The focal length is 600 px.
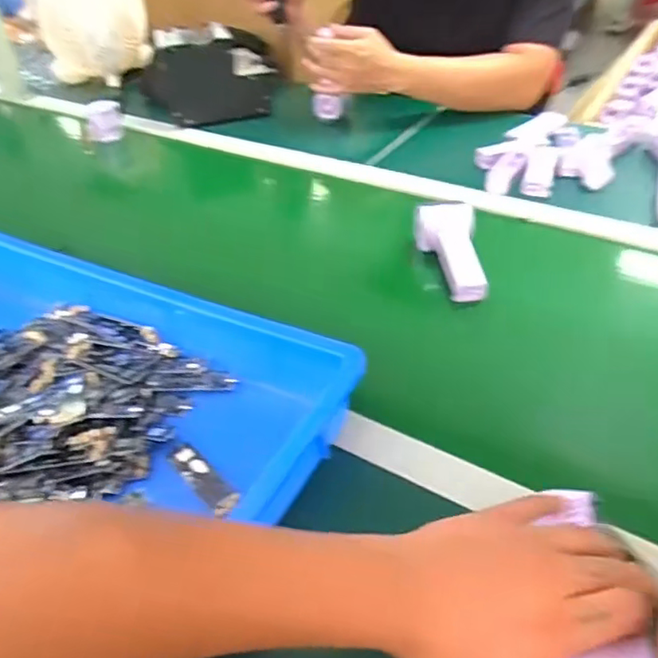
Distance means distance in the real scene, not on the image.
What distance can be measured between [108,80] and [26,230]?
1.802ft

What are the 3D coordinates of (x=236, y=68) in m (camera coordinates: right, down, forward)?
(-0.168, -0.474, 1.088)

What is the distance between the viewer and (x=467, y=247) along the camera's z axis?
0.691m

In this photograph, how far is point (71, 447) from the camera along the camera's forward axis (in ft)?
1.611

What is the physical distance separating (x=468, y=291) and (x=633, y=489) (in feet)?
2.044

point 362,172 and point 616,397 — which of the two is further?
point 616,397

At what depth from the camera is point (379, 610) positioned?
330 mm

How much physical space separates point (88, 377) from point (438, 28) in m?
1.010

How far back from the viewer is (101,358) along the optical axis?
1.921 ft

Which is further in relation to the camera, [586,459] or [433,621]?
[586,459]

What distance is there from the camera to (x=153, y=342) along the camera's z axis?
608 mm

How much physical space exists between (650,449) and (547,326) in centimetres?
27.6

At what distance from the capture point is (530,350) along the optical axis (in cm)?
116.6

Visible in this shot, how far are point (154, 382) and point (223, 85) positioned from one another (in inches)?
28.42

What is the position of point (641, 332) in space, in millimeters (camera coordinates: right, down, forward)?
(539, 6, 1030)

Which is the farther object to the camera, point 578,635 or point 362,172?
point 362,172

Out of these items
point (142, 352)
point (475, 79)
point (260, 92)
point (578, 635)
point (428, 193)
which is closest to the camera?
point (578, 635)

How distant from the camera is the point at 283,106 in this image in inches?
45.02

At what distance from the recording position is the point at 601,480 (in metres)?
1.088

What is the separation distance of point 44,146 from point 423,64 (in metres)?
1.042

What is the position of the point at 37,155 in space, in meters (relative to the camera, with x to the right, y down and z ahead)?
(-0.751, -0.447, 1.541)

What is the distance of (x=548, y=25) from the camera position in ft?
3.452

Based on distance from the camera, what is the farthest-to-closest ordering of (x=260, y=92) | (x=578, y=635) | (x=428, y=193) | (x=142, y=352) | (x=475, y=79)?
(x=260, y=92) > (x=475, y=79) > (x=428, y=193) > (x=142, y=352) > (x=578, y=635)
